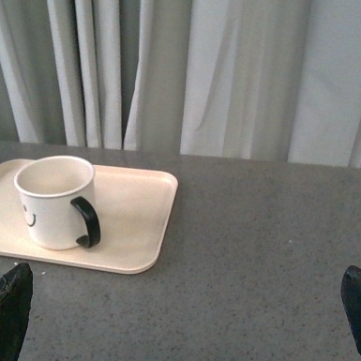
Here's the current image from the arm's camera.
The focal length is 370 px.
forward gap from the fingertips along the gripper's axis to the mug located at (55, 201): 283 millimeters
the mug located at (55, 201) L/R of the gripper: Left
